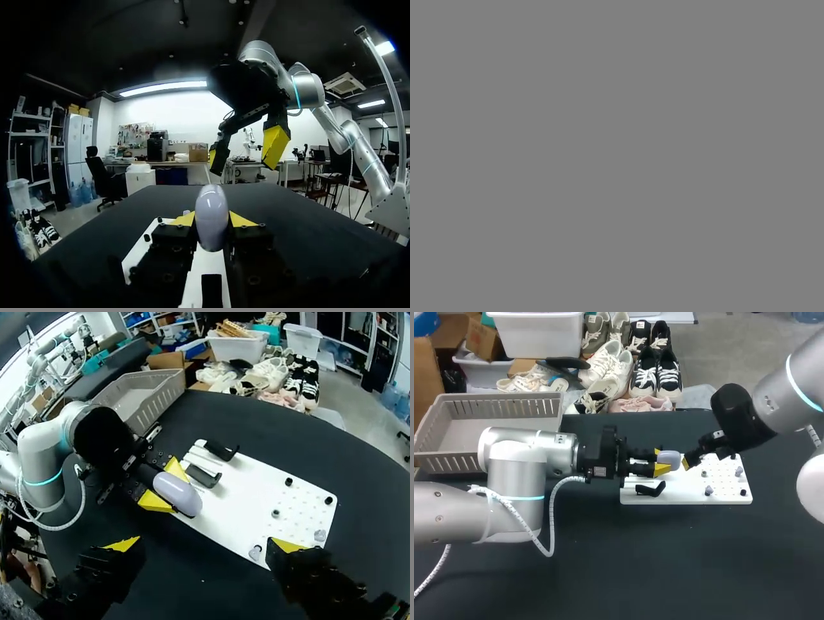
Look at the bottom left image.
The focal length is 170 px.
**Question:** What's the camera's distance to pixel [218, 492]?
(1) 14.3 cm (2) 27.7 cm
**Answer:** (2) 27.7 cm

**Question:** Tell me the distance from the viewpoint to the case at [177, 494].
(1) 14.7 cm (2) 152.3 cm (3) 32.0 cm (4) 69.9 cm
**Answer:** (1) 14.7 cm

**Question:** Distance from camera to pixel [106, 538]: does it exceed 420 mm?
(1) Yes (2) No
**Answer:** (2) No

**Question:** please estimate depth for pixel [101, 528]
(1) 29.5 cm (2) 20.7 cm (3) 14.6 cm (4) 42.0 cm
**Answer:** (1) 29.5 cm

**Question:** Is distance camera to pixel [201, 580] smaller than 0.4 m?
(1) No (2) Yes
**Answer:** (2) Yes

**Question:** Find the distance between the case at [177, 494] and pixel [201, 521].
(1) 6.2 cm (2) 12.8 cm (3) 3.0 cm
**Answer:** (2) 12.8 cm

